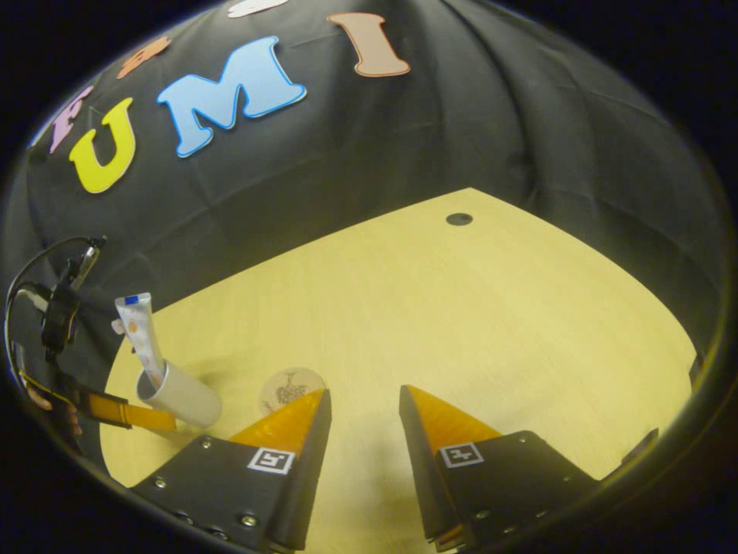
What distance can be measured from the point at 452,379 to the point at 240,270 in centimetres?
57.4

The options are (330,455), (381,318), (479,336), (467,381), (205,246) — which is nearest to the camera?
(330,455)

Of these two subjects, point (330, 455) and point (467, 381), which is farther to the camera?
point (467, 381)

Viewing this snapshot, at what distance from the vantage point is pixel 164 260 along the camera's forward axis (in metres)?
0.515

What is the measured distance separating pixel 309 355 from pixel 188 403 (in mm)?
154

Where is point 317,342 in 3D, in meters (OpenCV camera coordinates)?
(-0.061, 0.086, 0.287)

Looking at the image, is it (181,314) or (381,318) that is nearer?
(381,318)

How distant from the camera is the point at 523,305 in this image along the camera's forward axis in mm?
243

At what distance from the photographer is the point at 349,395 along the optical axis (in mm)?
212

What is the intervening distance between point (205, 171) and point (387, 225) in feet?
1.391

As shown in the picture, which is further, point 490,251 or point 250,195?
point 250,195

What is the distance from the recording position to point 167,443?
0.164 m

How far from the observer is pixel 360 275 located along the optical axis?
382 mm

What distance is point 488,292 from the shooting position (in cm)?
27.5

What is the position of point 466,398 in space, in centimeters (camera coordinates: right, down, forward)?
(8.6, 11.4, 18.1)

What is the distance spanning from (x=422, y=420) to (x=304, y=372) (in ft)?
0.605

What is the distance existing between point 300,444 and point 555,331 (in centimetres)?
25.1

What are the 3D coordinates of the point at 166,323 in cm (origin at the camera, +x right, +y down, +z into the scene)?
(-45.7, 10.6, 42.8)

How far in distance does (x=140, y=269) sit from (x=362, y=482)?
2.554ft

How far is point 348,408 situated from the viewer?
0.655ft

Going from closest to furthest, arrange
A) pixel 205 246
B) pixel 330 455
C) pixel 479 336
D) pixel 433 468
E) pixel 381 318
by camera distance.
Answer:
pixel 433 468
pixel 330 455
pixel 479 336
pixel 381 318
pixel 205 246

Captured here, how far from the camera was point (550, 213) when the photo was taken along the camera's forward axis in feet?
1.717

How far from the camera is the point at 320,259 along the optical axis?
0.468m
